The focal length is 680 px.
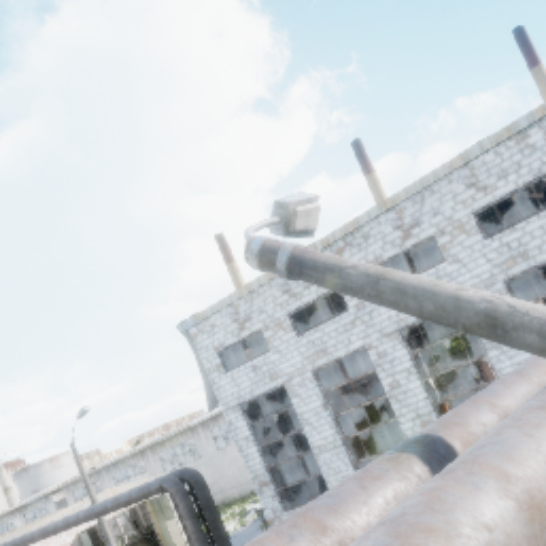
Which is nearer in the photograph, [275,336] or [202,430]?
[275,336]

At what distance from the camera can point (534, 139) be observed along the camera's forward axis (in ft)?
69.4

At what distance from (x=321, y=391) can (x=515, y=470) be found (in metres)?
25.3

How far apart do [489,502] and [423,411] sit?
76.0 ft

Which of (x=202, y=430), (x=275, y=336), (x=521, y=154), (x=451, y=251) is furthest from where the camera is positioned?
(x=202, y=430)

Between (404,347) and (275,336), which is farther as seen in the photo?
(275,336)

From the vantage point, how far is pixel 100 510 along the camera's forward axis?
2988cm

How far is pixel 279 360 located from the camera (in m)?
28.6

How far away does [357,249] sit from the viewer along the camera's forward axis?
2565 centimetres

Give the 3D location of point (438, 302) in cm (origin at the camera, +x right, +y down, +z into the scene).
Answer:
(109, 20, 429)

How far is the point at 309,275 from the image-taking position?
4.94 metres

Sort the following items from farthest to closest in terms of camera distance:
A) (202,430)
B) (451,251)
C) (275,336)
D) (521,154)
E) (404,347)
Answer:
(202,430)
(275,336)
(404,347)
(451,251)
(521,154)

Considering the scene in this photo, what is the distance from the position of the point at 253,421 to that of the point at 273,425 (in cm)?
164

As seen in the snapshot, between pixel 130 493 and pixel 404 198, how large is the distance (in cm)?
1652

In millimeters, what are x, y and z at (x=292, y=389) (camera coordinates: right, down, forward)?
(946, 4988, 28319)

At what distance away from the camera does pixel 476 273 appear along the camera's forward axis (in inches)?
895

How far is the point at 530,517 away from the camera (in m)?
2.31

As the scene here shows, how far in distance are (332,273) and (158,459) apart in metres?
65.7

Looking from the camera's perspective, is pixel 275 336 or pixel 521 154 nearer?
pixel 521 154

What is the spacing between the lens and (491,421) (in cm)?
452

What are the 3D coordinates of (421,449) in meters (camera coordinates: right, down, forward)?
(0.90, 1.06, 3.93)

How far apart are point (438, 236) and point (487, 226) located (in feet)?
50.3

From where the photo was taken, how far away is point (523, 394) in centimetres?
508
